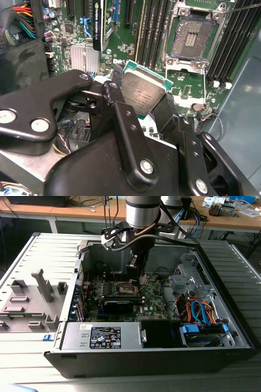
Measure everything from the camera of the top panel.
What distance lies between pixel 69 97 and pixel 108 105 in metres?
0.027

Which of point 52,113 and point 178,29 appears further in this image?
point 178,29

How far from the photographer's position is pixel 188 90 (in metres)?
0.286

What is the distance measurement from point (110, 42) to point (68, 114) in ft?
0.569

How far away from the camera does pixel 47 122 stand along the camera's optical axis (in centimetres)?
6.5

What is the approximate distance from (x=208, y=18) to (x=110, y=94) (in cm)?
19.9

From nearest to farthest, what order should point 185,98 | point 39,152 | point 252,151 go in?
point 39,152, point 252,151, point 185,98

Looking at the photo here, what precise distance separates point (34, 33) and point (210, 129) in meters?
0.347

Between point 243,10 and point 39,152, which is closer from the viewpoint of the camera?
point 39,152

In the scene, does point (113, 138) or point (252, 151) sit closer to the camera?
point (113, 138)

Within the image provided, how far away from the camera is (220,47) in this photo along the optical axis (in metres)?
0.242

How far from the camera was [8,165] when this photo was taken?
5.8 centimetres

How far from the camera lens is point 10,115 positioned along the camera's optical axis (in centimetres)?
6.0

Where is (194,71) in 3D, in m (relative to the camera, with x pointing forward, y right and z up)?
(0.252, 0.101, 0.039)

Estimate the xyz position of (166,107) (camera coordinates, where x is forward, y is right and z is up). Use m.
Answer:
(0.136, 0.031, -0.008)

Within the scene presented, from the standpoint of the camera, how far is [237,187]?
86 mm

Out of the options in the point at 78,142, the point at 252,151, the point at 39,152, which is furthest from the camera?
the point at 78,142

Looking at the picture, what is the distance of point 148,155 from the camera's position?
0.225 feet

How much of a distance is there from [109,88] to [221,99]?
0.844ft

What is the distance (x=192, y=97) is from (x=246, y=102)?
0.082 meters

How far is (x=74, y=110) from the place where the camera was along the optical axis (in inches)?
4.15

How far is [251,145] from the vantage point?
0.218 metres

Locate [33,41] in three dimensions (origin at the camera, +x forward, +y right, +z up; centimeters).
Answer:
(20.9, -12.7, 7.3)
